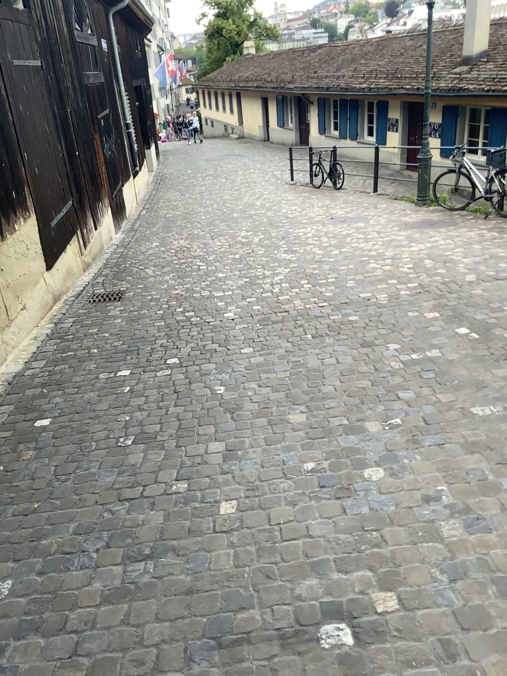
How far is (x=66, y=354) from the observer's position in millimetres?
4398

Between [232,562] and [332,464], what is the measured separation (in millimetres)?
719

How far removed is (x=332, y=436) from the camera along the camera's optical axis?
2.81 m

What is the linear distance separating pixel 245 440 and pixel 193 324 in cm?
201

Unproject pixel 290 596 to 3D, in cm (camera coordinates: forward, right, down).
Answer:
(185, 13, 88)

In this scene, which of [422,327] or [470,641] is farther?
[422,327]

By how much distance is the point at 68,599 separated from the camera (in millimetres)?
1957

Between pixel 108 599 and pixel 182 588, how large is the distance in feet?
0.84

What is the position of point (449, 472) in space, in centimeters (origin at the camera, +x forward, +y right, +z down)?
(238, 84, 60)

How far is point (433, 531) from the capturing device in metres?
2.06

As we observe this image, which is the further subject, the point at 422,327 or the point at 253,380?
the point at 422,327

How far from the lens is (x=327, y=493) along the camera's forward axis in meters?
2.35

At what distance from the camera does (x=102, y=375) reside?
3.92 m

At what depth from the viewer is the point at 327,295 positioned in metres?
4.92

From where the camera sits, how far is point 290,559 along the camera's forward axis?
2014 mm

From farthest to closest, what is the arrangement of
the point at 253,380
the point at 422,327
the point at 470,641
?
the point at 422,327, the point at 253,380, the point at 470,641

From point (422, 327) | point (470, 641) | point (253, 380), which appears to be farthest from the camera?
point (422, 327)

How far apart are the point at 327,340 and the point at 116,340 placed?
1.73m

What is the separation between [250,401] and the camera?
10.8ft

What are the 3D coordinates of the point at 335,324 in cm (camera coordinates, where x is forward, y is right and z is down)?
(430, 64, -4)

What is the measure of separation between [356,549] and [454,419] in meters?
1.06

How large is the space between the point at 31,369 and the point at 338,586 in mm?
3075
